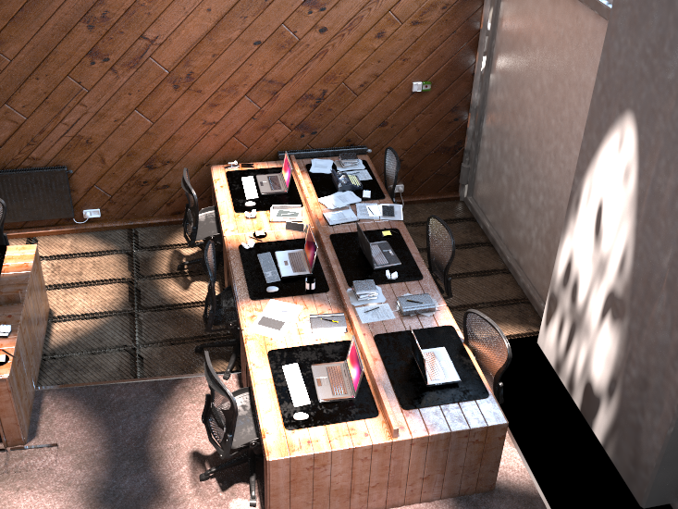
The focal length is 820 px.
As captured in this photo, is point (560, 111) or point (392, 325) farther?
point (560, 111)

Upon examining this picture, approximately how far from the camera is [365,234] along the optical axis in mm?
7802

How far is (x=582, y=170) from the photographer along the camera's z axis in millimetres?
6401

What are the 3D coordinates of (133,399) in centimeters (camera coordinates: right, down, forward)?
(-172, 121, 697)

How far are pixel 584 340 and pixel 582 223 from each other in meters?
0.96

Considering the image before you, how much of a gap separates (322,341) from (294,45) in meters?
3.38

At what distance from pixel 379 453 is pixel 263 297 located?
1834mm

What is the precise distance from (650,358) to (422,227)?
13.0ft

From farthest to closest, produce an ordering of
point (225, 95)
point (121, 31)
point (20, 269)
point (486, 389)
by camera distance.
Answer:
point (225, 95) > point (121, 31) > point (20, 269) > point (486, 389)

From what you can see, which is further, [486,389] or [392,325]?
[392,325]

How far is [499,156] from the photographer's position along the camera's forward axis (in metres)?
8.78

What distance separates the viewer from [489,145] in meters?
9.02

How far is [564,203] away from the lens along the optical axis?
24.4 feet

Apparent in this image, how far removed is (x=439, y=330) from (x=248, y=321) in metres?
1.56

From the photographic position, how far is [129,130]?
27.9 ft

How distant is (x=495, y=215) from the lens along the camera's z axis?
9.07 metres

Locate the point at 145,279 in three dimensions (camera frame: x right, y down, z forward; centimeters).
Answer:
(-194, 25, 833)

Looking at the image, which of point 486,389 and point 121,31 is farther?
point 121,31

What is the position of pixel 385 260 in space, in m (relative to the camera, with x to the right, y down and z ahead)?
(0.42, 0.05, 7.43)

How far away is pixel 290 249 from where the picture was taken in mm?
7557

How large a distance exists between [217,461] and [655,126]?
4.06 metres

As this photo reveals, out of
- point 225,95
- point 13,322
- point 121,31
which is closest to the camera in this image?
point 13,322

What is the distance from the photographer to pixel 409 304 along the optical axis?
271 inches
